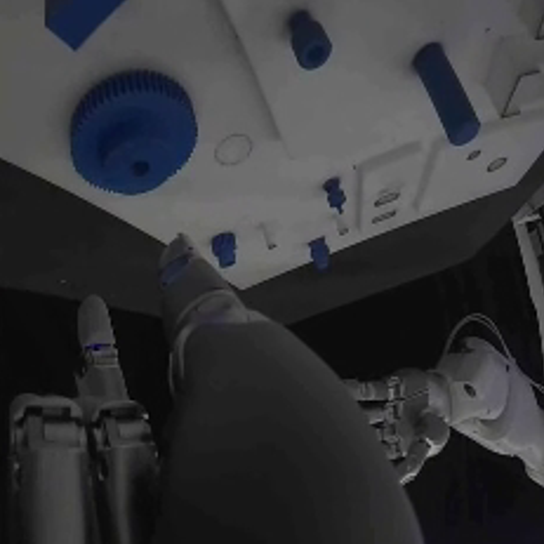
[request] Of pixel (418,100) and pixel (57,62), which has the smaller depth?
[reply] Pixel (57,62)
[request] distance from camera to pixel (1,267)? No need to be exact. Write numbers in words.
[reply] Eighteen centimetres
[request] In the actual world, pixel (182,111) is how far from pixel (418,100)? No need to be exact. Write numbers in words.
[reply] Thirteen centimetres
[request] Pick the nearer of pixel (168,20) and pixel (182,111).
[reply] Pixel (168,20)
[request] distance from camera to pixel (319,43)? No need to be exact. Write numbers in words.
[reply] Ten centimetres
[request] From this vantage point, how far off is pixel (295,151)? No need to be exact. Write numbers in words.
[reply] Eighteen centimetres
